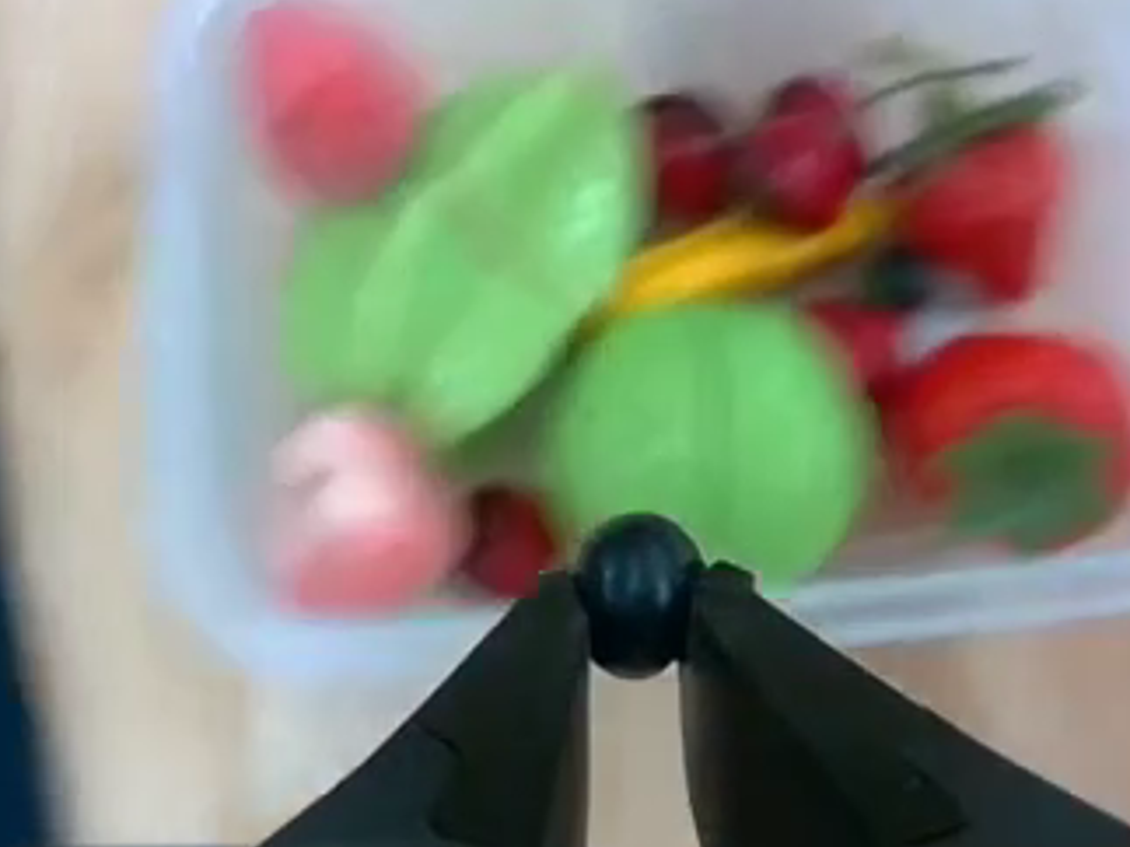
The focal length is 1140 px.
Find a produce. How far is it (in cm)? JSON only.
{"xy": [613, 344], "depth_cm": 17.8}
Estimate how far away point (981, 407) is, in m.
0.180
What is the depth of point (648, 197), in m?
0.201
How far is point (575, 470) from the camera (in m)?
0.176
